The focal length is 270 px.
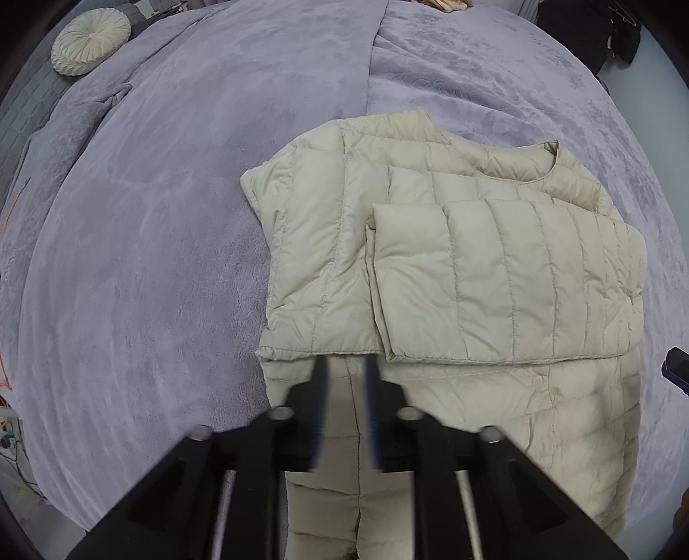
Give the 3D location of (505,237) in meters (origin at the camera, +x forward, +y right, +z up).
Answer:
(0.162, 0.112, 0.040)

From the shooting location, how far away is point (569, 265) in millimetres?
154

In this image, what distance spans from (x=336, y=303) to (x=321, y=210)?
2.49 inches

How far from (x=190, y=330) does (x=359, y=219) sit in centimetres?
15.1

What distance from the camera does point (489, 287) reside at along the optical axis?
0.526ft

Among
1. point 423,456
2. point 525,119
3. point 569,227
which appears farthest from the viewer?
point 525,119

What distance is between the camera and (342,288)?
6.94 inches

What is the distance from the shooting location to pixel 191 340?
6.99 inches

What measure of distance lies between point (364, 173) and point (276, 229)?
76 millimetres

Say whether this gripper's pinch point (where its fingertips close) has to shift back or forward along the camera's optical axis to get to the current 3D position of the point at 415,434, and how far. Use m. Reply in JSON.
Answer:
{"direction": "back", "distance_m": 0.061}

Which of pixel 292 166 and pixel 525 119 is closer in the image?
pixel 292 166

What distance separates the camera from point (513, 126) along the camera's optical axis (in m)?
0.238

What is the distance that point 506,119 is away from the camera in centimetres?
24.0

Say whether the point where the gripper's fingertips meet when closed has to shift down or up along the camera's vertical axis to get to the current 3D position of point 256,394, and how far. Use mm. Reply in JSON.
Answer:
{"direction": "down", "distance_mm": 36}

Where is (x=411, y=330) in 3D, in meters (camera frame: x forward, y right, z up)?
(0.161, 0.040, -0.023)

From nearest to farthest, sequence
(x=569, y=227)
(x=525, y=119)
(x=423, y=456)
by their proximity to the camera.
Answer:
(x=423, y=456) → (x=569, y=227) → (x=525, y=119)

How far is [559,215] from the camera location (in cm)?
16.0

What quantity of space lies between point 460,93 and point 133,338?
0.468 metres

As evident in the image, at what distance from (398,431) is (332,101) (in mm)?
304

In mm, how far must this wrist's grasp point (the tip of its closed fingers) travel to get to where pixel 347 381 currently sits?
37

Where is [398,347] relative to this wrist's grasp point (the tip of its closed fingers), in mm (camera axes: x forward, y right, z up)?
(28, 32, 2)

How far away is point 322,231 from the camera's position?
172mm

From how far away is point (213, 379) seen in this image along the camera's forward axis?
0.171 m

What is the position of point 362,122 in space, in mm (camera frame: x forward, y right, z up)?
(213, 15, 160)

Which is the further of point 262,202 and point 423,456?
point 262,202

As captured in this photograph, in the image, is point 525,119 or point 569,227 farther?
point 525,119

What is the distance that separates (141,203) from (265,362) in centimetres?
21.3
